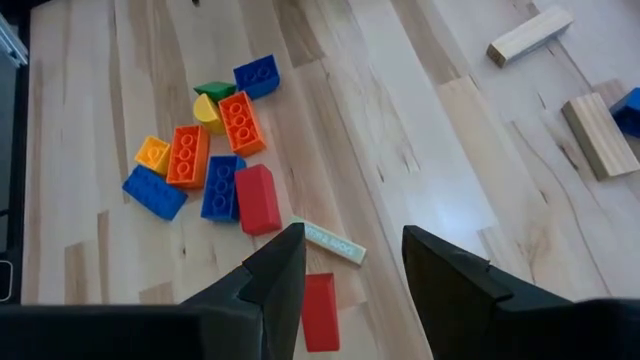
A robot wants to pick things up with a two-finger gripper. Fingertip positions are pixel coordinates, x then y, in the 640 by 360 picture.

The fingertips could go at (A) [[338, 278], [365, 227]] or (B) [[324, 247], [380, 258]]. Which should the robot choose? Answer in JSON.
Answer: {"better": "A", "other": "finger_hits_object"}

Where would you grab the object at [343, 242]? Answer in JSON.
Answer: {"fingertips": [[329, 263], [345, 227]]}

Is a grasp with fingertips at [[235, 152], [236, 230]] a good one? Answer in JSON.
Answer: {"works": false, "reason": "blocked"}

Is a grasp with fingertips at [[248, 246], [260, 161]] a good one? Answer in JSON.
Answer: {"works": true}

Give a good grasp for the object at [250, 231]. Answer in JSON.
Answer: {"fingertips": [[222, 236], [271, 160]]}

